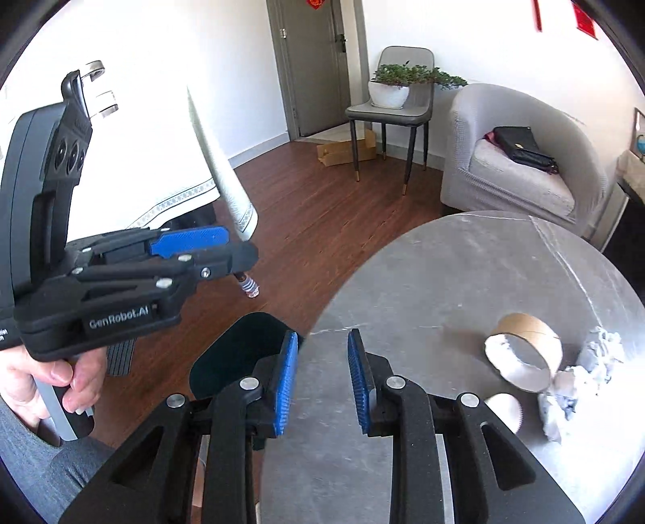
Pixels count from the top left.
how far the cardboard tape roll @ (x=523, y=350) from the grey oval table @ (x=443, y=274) About 9.4 cm apart.
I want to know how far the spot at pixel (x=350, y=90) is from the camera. 226.8 cm or so.
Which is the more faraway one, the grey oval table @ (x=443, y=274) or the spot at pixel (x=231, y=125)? The spot at pixel (x=231, y=125) is the farther one.
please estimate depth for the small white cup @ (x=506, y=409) 9.8 cm.
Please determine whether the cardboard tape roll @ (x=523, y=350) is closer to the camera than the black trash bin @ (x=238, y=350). yes
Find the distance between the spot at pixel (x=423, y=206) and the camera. 114.0 cm or so.
